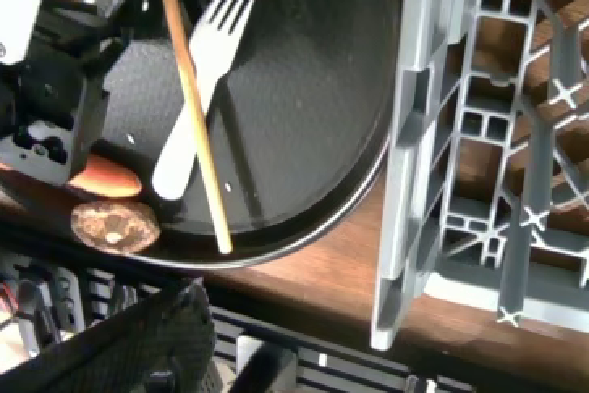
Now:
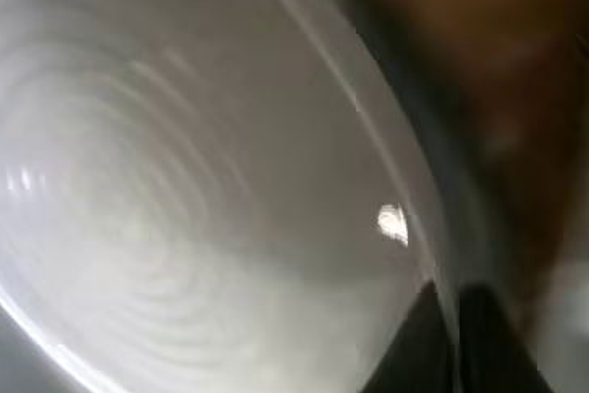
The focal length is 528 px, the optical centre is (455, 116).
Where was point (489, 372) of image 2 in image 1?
on the gripper
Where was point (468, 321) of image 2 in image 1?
on the gripper
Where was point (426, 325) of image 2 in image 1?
on the gripper
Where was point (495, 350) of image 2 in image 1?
on the gripper
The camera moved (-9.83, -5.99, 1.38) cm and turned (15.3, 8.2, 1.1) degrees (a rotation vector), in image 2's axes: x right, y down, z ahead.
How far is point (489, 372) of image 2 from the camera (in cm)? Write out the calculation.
Same point in image 1: it moves with the camera, so can't triangulate
Depth by eye ≈ 6.2 cm
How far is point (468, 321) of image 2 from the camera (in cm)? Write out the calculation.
Same point in image 1: it moves with the camera, so can't triangulate
Depth by eye ≈ 7.6 cm
